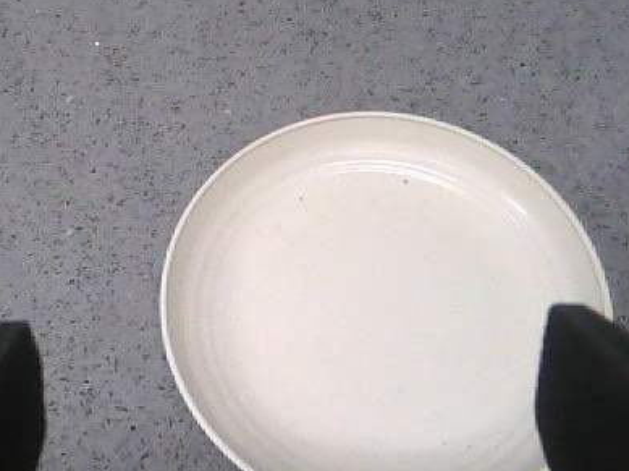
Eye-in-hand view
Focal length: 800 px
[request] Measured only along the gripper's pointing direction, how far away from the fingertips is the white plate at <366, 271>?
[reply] 233 millimetres
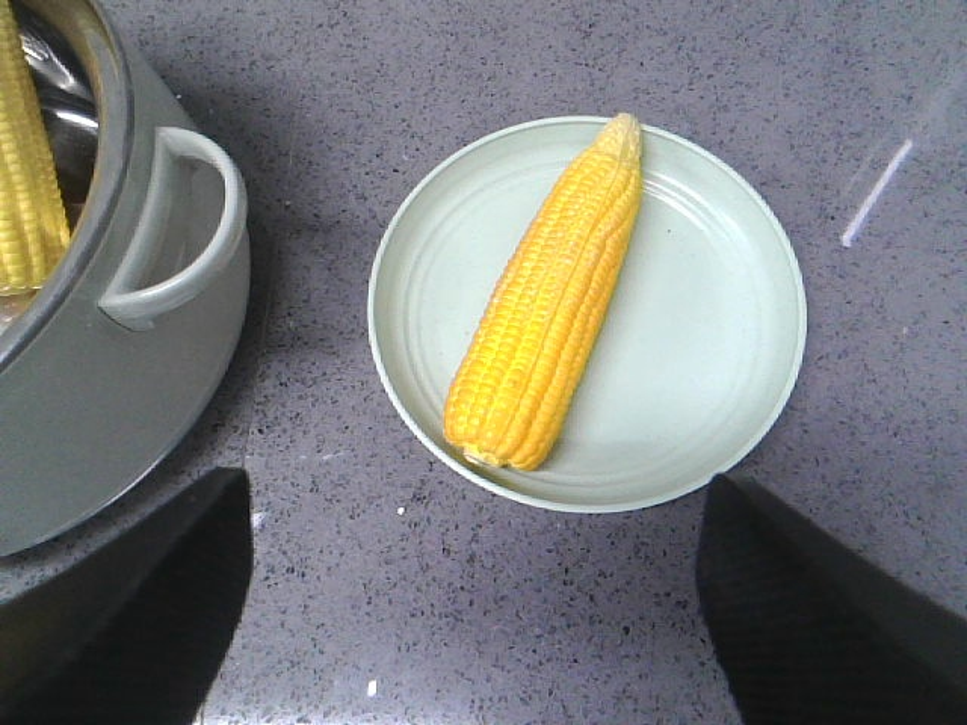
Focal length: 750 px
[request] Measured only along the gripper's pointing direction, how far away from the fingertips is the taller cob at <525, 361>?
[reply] 181 millimetres
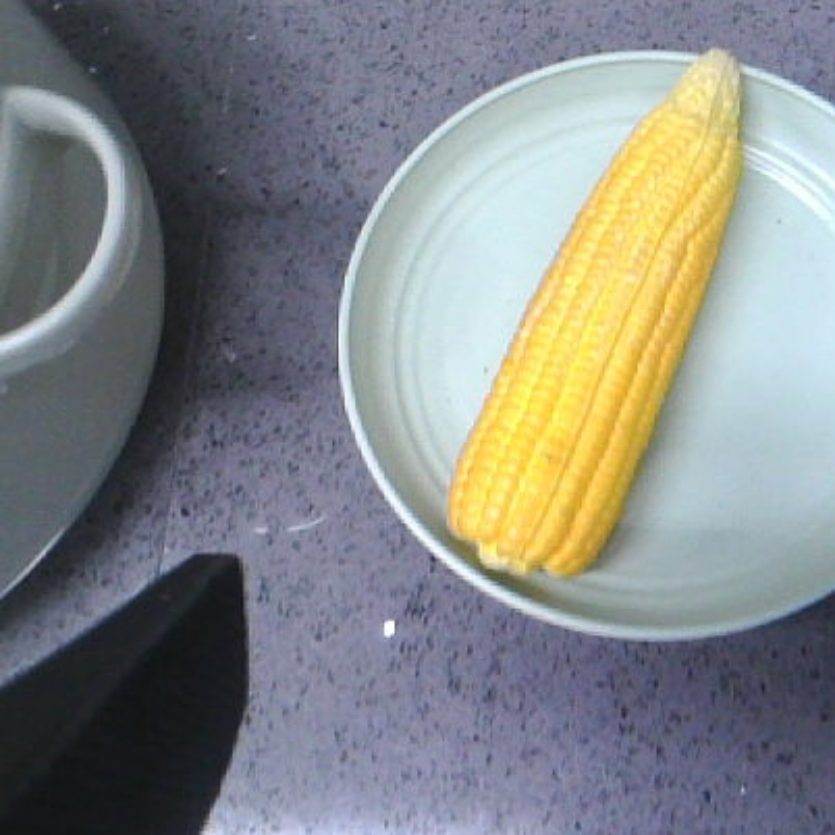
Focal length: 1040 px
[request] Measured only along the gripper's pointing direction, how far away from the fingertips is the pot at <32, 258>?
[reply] 143 millimetres
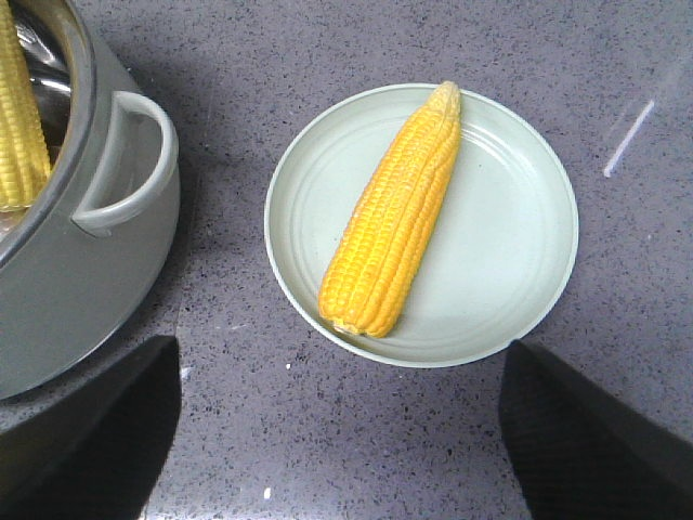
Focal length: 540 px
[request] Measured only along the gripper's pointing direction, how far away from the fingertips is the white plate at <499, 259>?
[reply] 220 millimetres
